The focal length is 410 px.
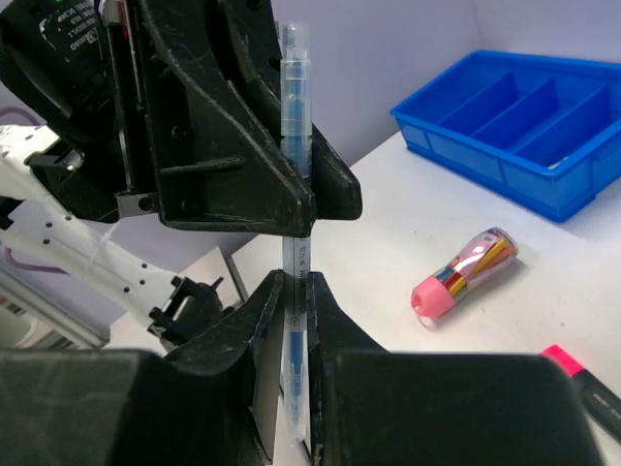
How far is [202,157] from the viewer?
6.42 inches

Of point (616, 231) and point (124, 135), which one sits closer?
point (124, 135)

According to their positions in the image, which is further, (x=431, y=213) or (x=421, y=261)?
(x=431, y=213)

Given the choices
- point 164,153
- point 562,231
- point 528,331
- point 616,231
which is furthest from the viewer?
point 562,231

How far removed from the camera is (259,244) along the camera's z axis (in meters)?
0.773

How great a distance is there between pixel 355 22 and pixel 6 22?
2.152 ft

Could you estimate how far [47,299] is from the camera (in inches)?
28.83

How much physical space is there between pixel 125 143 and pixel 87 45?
0.082 m

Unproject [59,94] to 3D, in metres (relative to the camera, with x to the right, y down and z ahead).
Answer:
(-0.138, -0.076, 0.221)

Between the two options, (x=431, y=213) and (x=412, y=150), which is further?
(x=412, y=150)

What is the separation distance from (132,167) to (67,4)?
110 mm

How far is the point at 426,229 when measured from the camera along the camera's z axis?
0.583m

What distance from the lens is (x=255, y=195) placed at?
0.137 meters

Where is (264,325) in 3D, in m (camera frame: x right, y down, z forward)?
(-0.011, 0.021, 0.093)

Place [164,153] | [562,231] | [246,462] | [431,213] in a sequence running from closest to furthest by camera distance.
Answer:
[246,462] < [164,153] < [562,231] < [431,213]

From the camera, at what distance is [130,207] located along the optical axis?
17.3cm

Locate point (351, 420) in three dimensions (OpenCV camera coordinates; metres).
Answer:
(0.003, 0.014, 0.031)

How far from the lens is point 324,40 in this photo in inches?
28.96

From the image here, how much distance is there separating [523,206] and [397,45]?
441 millimetres

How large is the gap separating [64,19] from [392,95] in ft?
2.331

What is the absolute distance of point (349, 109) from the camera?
80.9cm

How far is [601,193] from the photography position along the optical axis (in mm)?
479

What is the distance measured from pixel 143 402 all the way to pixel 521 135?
68.4cm
